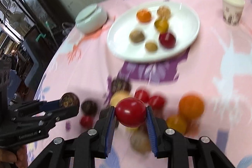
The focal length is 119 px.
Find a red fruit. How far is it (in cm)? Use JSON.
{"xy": [130, 112], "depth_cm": 11.2}
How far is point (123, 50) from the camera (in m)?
0.305
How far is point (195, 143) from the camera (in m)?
0.066
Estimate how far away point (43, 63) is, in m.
1.532
